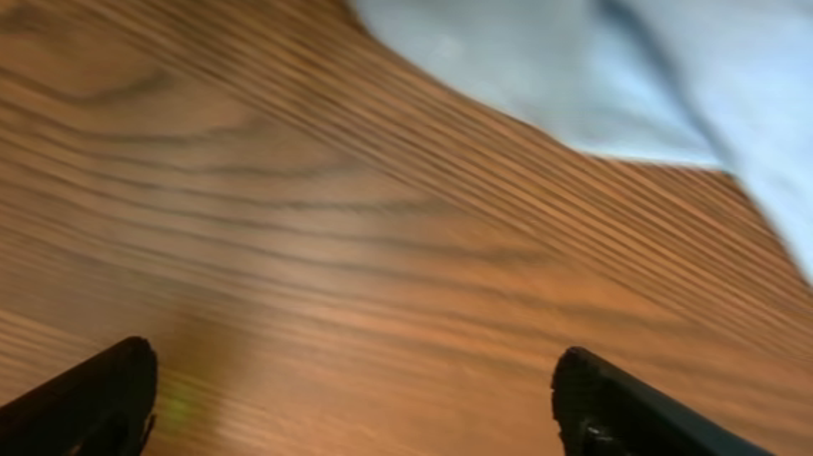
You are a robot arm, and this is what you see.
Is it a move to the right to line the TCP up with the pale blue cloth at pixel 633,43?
yes
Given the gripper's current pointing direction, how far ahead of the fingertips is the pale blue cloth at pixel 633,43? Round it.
about 7 cm
